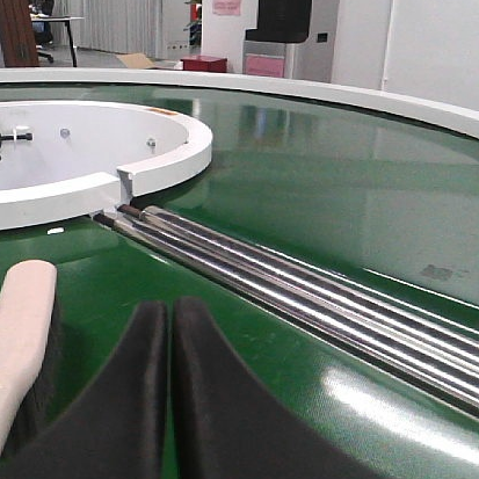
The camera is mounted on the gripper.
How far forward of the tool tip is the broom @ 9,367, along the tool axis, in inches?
Around 6.3 in to go.
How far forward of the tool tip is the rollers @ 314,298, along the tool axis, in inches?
Around 13.1 in to go.
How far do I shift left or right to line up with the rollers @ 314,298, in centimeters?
Roughly 13.4 cm to the right.
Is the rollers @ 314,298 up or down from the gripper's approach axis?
Go down.
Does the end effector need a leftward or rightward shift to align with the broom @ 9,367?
Left for the broom @ 9,367.
